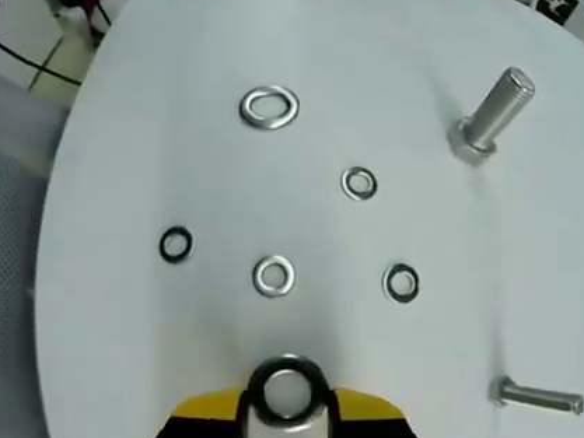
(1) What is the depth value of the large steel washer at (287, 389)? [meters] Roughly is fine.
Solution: The camera is separated from the large steel washer at (287, 389) by 0.11 meters.
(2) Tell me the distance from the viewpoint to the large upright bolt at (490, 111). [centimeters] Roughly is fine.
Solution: In this image, the depth of the large upright bolt at (490, 111) is roughly 13 centimeters.
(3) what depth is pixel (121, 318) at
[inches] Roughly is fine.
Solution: Seen from the camera, pixel (121, 318) lies at a depth of 5 inches.
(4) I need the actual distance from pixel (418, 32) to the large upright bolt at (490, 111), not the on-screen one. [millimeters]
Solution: The distance of pixel (418, 32) from the large upright bolt at (490, 111) is about 141 millimeters.
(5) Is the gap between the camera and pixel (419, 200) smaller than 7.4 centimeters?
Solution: No
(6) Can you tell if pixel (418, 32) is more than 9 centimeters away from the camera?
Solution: Yes
